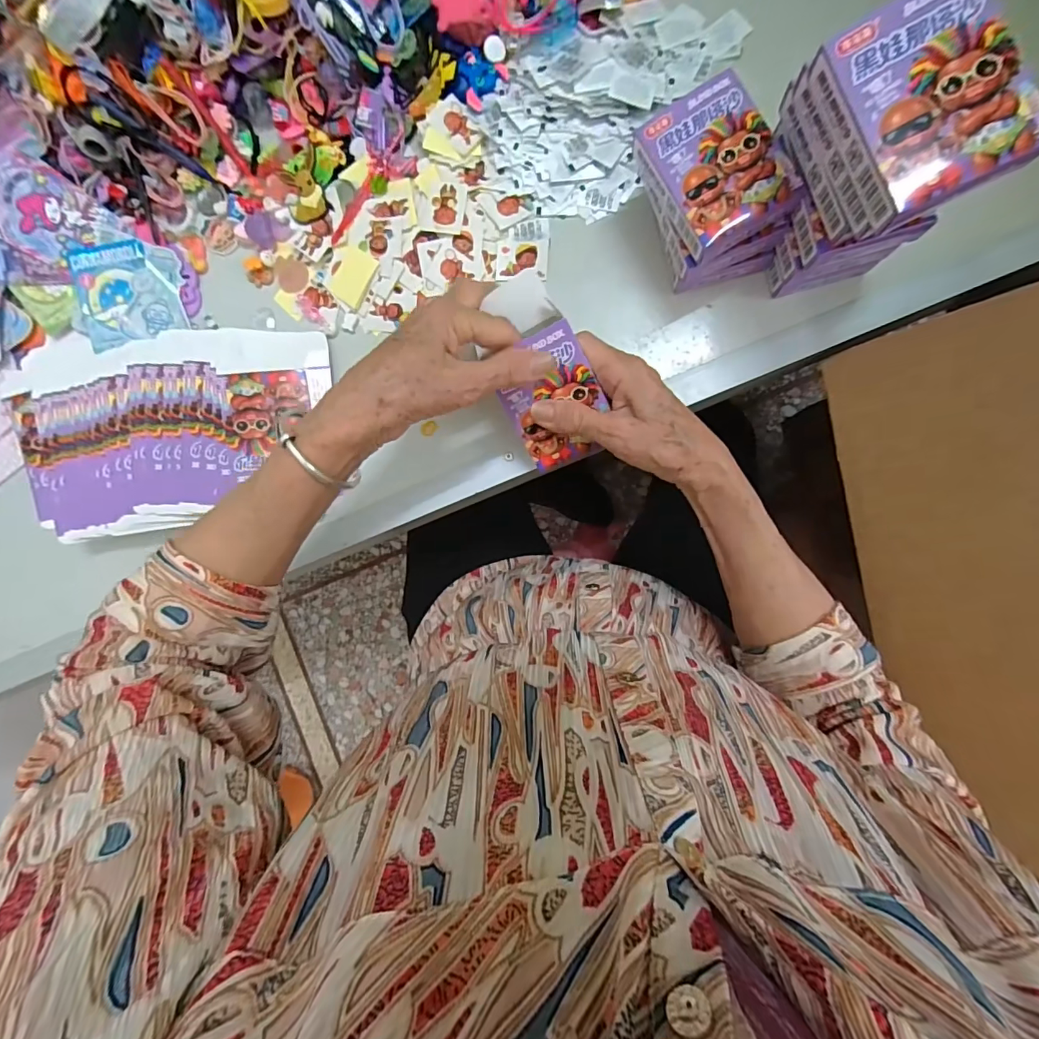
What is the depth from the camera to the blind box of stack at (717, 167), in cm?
29.5
